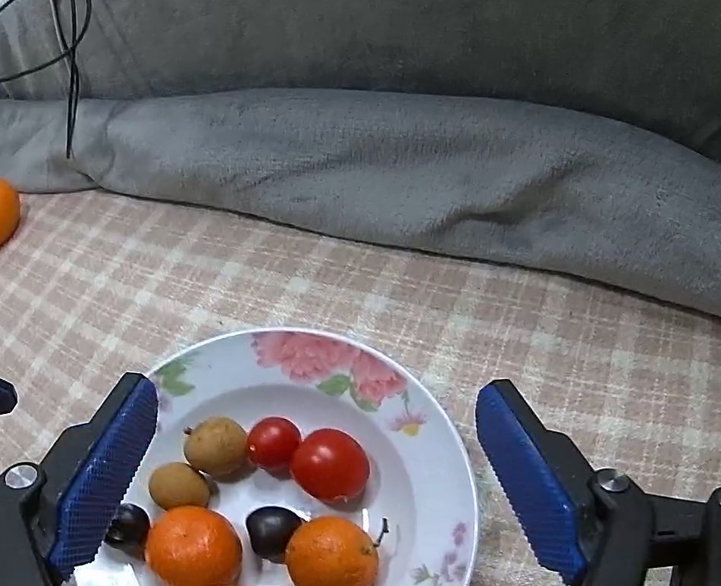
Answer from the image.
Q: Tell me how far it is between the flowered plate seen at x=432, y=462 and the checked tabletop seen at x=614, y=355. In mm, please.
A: 115 millimetres
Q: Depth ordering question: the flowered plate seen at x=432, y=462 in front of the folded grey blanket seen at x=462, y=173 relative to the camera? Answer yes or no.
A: Yes
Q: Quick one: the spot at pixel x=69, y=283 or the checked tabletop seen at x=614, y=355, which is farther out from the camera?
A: The spot at pixel x=69, y=283
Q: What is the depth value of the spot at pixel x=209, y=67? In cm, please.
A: 29.0 centimetres
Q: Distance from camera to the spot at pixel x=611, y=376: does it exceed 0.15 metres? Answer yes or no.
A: Yes
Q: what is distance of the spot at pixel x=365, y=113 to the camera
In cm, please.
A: 25.4 centimetres
